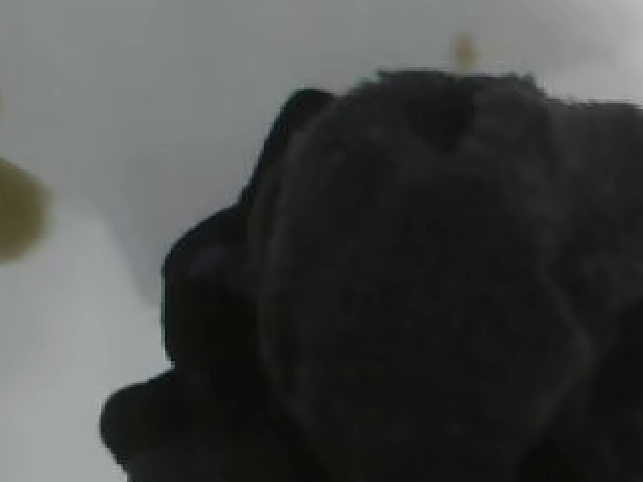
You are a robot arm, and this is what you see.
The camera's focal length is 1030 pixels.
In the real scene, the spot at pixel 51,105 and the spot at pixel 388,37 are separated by 6.4 cm, point to point.
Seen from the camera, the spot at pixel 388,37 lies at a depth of 17.6 cm.
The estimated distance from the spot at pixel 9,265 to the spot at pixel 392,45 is 8.7 cm.
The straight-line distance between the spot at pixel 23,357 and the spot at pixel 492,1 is 11.6 cm.
